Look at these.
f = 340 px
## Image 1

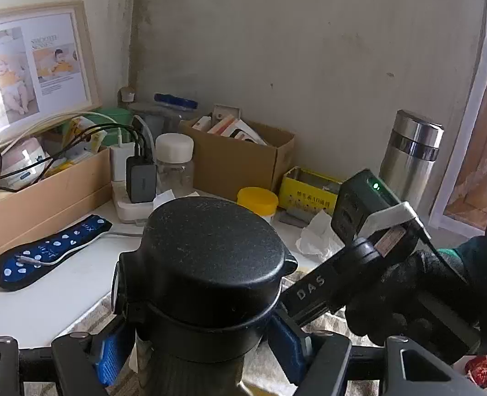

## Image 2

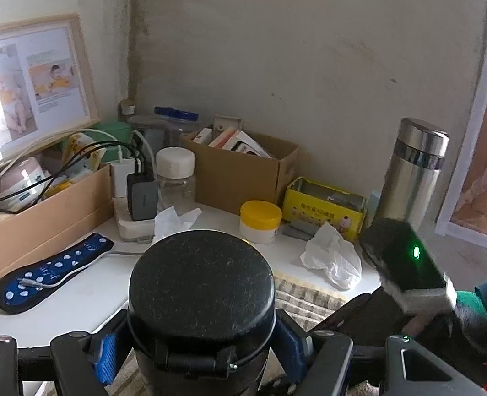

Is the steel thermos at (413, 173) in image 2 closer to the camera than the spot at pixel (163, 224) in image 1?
No.

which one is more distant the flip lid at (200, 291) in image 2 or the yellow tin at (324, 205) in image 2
The yellow tin.

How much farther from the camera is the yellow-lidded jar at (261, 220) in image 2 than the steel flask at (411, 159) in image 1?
7.1cm.

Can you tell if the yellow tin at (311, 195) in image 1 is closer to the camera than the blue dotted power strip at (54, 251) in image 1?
No.

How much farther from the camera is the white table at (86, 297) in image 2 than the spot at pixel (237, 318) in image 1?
27.6cm.

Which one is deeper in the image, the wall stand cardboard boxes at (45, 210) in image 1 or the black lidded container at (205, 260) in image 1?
The wall stand cardboard boxes.

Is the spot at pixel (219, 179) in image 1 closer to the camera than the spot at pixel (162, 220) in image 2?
No.

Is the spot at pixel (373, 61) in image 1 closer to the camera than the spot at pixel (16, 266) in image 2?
No.

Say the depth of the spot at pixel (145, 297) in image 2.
10.0cm.

